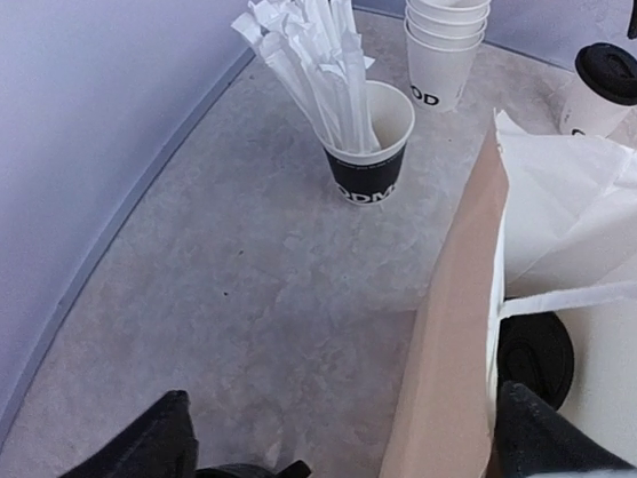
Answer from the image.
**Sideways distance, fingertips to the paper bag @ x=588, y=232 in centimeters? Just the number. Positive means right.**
12.0

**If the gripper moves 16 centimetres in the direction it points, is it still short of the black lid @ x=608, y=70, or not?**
yes

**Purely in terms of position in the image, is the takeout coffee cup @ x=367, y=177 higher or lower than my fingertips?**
higher

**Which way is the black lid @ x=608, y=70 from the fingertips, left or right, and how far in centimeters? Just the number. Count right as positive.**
28.2

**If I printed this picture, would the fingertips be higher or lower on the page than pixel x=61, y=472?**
higher

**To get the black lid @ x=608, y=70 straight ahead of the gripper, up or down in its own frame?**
up

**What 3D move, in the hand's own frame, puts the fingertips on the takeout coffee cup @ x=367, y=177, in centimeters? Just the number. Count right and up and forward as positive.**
[2.5, -4.4, 27.8]

